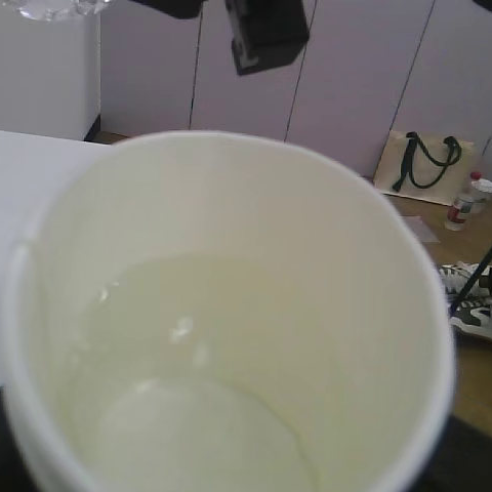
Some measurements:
**How far does the bottle at 460,209 lie from the point of view of this shot?
a: 0.3 m b: 2.1 m c: 1.0 m d: 0.5 m**
b

**How far does the bag lie from the point of view of this shot?
a: 2.1 m b: 3.8 m c: 1.2 m d: 0.7 m**
a

**Judging by the image, how wide do you think the bag is?
a: 0.2 m b: 0.4 m c: 0.1 m d: 0.7 m**
b

